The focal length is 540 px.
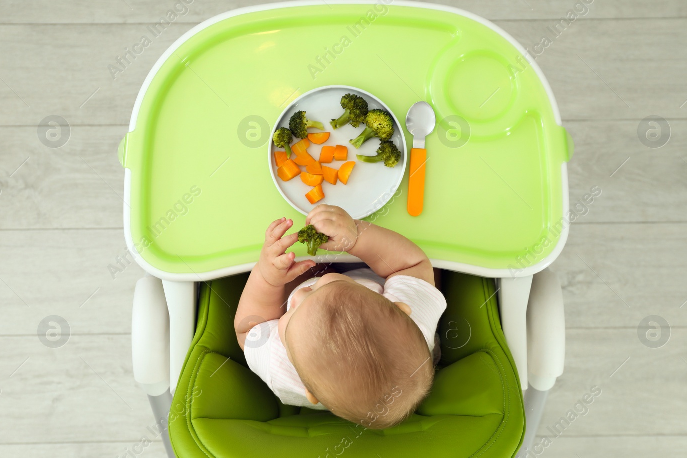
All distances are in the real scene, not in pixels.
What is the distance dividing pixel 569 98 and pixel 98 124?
1.19 metres

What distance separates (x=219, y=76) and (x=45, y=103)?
79cm

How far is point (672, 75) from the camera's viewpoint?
1.37 m

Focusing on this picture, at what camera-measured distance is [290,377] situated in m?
0.75

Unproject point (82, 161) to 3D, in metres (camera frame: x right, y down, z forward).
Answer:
(-0.65, -0.17, 1.35)

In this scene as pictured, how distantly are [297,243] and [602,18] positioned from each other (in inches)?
42.9

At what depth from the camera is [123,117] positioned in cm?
136

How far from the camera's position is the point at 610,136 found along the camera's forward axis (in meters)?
1.36

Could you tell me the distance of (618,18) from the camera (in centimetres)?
138

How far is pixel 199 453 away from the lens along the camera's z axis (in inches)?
23.1

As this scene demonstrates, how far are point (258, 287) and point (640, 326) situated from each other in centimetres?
106

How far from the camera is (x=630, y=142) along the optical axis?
1362mm

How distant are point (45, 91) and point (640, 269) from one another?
5.12ft

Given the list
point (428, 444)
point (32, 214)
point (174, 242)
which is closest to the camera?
point (428, 444)

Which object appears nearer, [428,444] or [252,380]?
[428,444]

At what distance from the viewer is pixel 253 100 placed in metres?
0.80

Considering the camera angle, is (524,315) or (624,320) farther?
(624,320)

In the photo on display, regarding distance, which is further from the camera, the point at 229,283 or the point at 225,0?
the point at 225,0

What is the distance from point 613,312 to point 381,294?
90 centimetres

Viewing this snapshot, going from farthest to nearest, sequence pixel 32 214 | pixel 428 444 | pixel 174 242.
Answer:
pixel 32 214 > pixel 174 242 > pixel 428 444

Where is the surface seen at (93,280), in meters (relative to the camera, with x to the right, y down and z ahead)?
(-0.62, 0.13, 1.35)

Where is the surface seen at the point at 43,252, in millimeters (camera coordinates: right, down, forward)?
(-739, 57, 1349)

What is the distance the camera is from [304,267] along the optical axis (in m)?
0.77
